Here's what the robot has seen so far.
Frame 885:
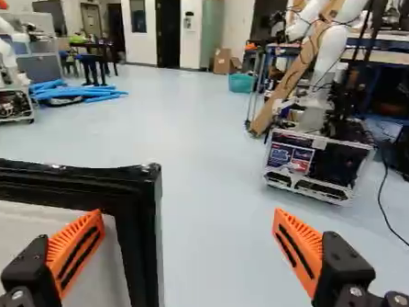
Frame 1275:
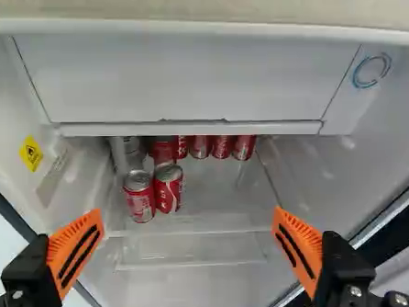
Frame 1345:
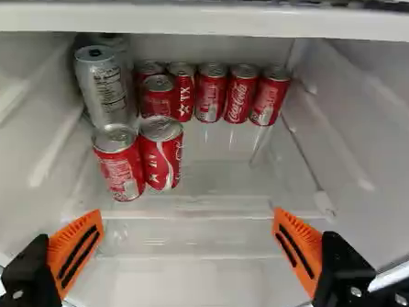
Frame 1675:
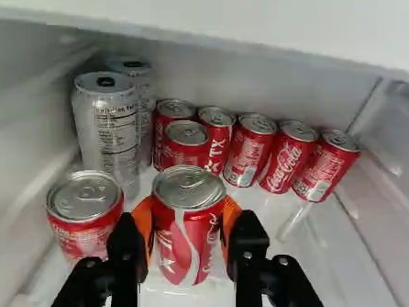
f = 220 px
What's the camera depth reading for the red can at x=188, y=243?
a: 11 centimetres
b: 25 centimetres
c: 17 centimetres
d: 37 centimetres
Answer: c
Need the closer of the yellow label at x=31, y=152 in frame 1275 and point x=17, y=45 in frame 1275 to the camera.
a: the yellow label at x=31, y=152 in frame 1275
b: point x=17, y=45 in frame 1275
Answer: b
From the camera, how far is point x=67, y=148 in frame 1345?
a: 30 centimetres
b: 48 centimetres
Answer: a
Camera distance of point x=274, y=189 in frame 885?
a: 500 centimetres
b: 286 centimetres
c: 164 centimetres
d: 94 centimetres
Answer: c
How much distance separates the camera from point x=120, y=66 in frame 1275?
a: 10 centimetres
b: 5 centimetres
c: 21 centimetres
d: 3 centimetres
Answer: c
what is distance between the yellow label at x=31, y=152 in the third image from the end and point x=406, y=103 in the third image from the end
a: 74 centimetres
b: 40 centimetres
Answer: b
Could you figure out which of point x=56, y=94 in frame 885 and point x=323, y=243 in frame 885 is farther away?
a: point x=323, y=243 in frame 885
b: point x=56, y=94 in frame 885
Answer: b
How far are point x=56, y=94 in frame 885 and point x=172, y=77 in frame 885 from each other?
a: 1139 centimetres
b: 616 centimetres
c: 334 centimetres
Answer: c
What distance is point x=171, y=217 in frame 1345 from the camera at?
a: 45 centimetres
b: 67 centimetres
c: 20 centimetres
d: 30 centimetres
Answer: d
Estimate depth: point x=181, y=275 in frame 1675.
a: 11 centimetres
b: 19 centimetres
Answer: b
